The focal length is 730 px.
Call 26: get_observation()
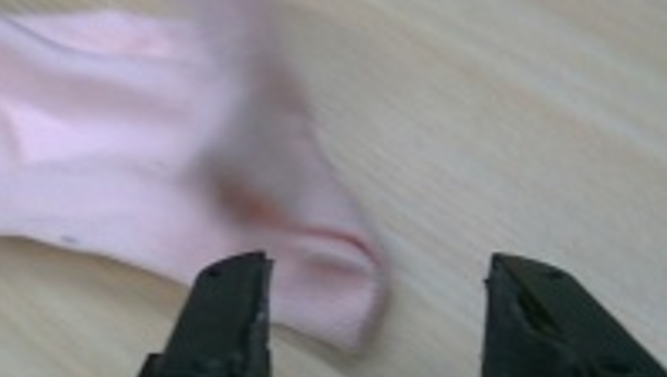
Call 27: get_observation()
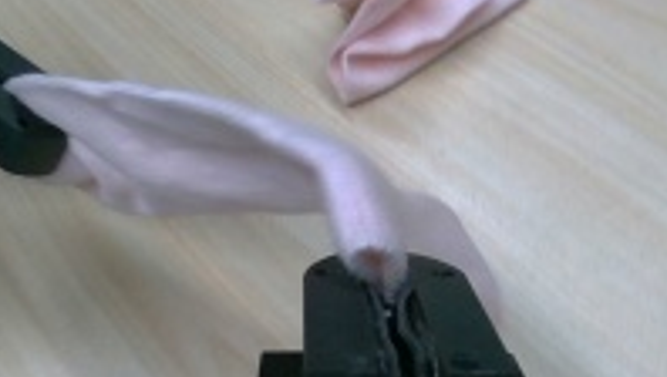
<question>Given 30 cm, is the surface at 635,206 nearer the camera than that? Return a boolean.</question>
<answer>True</answer>
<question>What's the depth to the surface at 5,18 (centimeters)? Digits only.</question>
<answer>34</answer>
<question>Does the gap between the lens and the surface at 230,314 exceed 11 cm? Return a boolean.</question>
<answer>True</answer>
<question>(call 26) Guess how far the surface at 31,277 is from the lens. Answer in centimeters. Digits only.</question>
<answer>16</answer>
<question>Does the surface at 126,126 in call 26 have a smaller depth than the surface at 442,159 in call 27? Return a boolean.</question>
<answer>True</answer>
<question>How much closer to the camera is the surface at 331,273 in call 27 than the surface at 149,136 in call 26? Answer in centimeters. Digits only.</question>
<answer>8</answer>
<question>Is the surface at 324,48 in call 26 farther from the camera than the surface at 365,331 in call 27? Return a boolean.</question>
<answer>True</answer>
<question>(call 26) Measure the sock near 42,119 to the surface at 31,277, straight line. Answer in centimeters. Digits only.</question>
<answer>4</answer>
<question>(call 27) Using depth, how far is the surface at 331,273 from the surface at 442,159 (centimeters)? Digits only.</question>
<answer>16</answer>
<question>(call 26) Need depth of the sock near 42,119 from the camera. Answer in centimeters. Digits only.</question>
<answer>18</answer>
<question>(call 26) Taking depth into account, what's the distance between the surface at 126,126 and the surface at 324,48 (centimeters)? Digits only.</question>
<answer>5</answer>
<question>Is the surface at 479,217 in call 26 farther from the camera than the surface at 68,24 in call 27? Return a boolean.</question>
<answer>False</answer>
